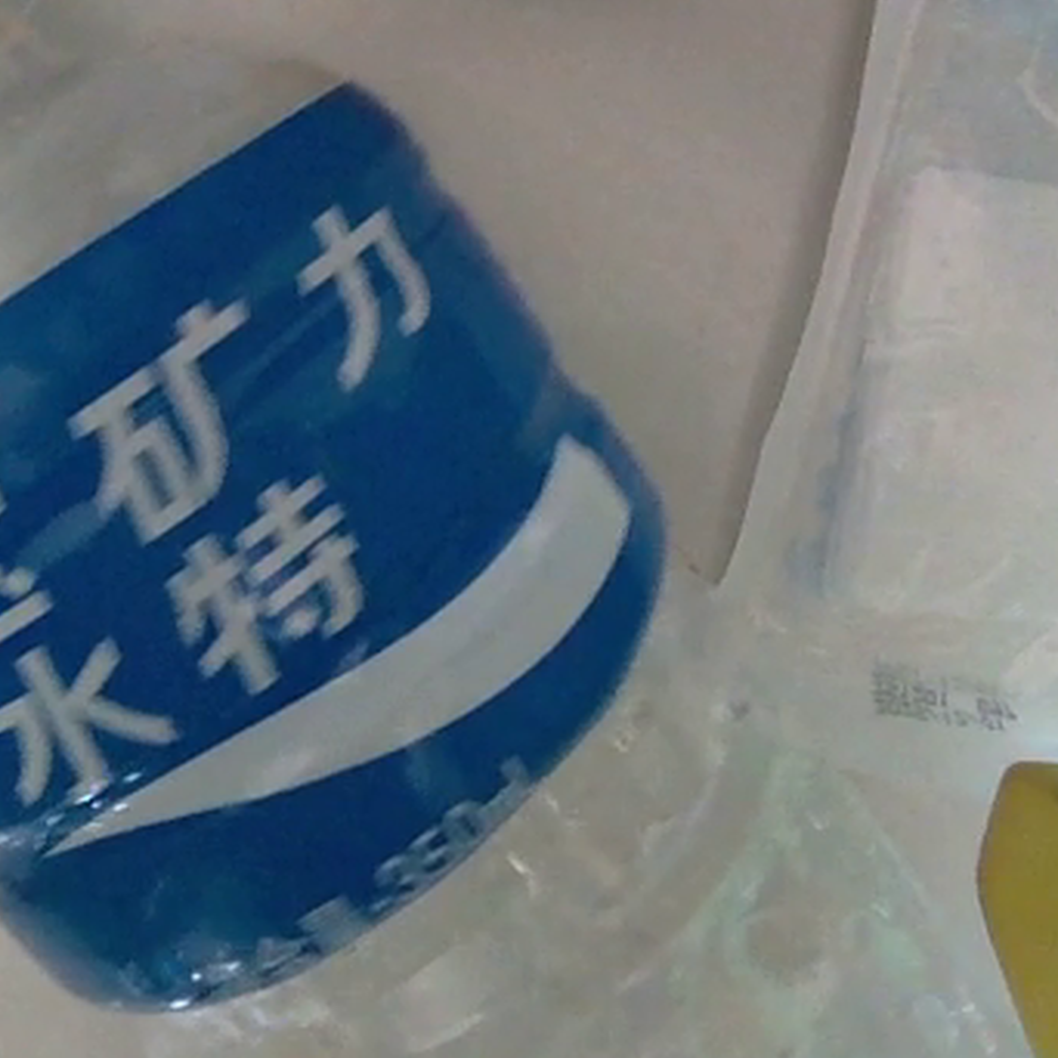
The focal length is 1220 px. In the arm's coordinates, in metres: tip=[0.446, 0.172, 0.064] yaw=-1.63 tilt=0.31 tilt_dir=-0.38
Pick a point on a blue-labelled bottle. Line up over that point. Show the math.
Blue-labelled bottle: at (199, 570)
Going straight down, the gripper lands at: (392, 815)
Gap right in the image ≈ -0.014 m
Gap up in the image ≈ 0.025 m
Image right, in the arm's axes = (cos(yaw), sin(yaw)) = (cos(-1.63), sin(-1.63)) = (-0.059, -0.998)
Image up, in the arm's axes = (-sin(yaw), cos(yaw)) = (0.998, -0.059)
Move = gap right × image right + gap up × image up = -0.014 × (-0.059, -0.998) + 0.025 × (0.998, -0.059) = (0.026, 0.012) m
Target = tip + move = (0.446, 0.172) + (0.026, 0.012) = (0.472, 0.184) m
Length of the move = √(0.026² + 0.012²) = 0.029 m
Already lined up (within 0.02 m)? 0.029 ≥ 0.02, so no
